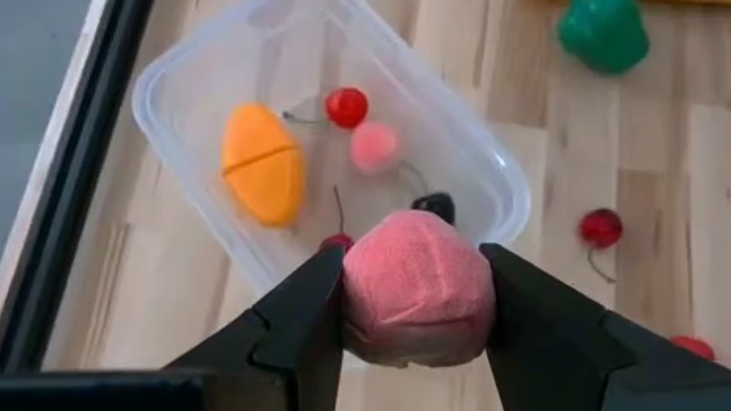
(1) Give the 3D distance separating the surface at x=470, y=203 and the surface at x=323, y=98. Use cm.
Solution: The distance is about 11.5 centimetres.
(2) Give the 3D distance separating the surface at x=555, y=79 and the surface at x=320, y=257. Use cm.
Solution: The distance is about 27.8 centimetres.
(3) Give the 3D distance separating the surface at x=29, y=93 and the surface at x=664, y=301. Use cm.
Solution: The distance is about 148.7 centimetres.
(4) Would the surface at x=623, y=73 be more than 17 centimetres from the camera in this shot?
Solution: yes
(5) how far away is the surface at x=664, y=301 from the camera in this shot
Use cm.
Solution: Close to 29.0 centimetres.
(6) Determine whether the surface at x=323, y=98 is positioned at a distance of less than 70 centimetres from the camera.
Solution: yes
